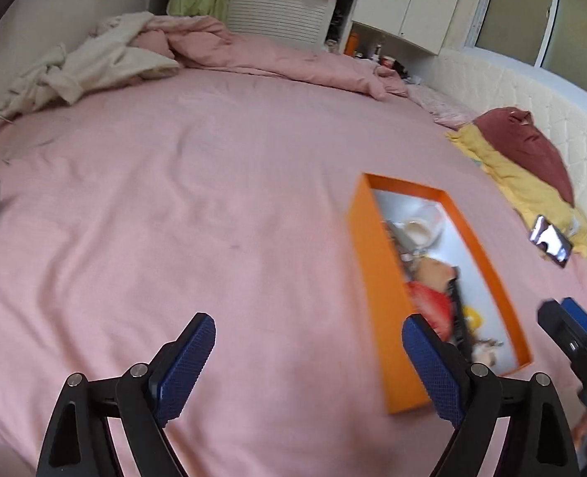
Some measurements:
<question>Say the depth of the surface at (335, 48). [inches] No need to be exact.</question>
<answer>51 inches from the camera.</answer>
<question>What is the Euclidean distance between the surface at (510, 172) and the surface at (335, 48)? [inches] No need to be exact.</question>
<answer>Close to 52 inches.</answer>
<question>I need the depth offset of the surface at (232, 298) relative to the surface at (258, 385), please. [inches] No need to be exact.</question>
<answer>It's 2 inches deeper.</answer>
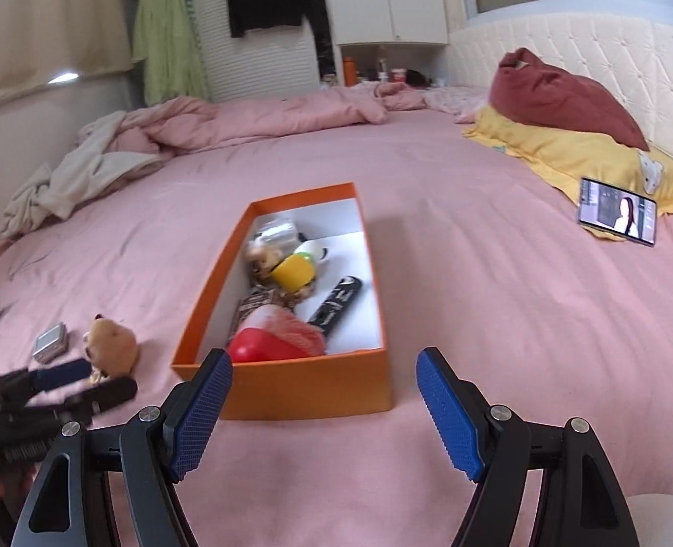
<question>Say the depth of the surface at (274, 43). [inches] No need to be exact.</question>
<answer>50 inches from the camera.</answer>
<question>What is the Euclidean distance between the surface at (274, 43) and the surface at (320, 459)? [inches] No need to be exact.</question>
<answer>Close to 71 inches.</answer>
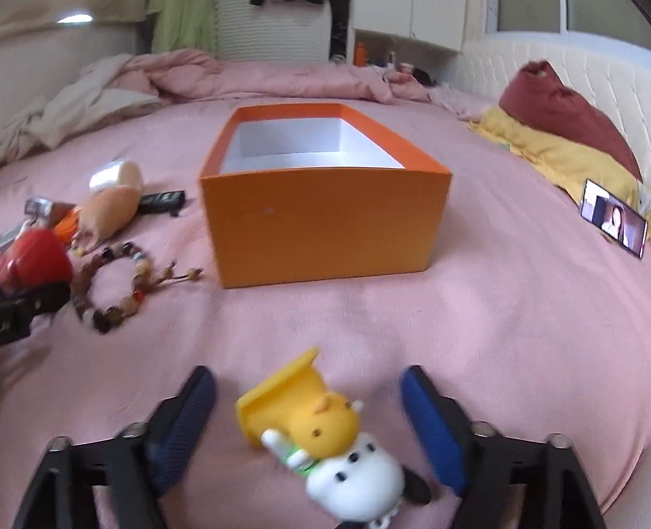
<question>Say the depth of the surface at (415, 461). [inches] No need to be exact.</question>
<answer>3 inches from the camera.</answer>
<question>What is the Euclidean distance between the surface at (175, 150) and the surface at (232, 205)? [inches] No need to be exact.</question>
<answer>Close to 13 inches.</answer>
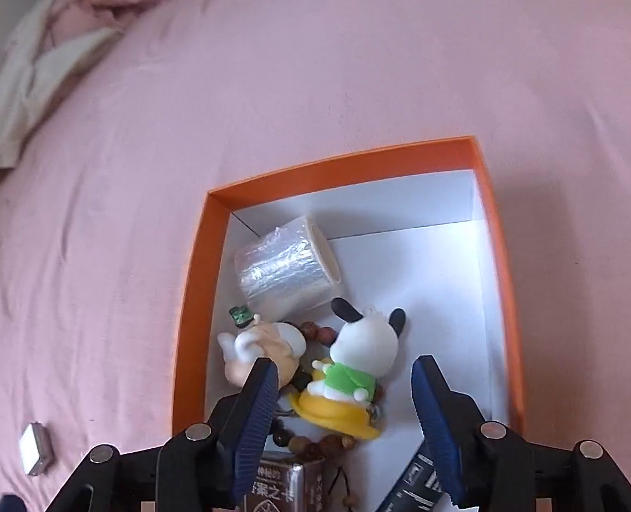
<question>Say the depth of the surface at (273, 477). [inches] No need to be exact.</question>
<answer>5 inches from the camera.</answer>
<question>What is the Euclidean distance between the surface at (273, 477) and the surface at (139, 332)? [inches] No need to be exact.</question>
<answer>Close to 6 inches.</answer>
